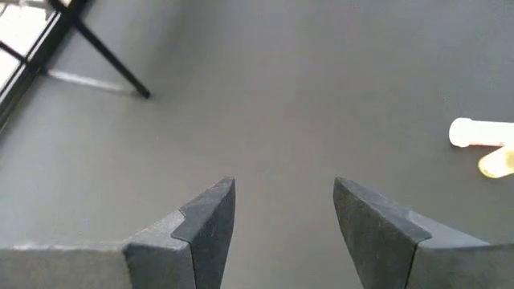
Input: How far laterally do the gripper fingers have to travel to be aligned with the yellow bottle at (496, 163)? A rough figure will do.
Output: Best guess: 8 in right.
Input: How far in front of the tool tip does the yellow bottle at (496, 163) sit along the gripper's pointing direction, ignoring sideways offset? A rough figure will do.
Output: The yellow bottle at (496, 163): 5 in.
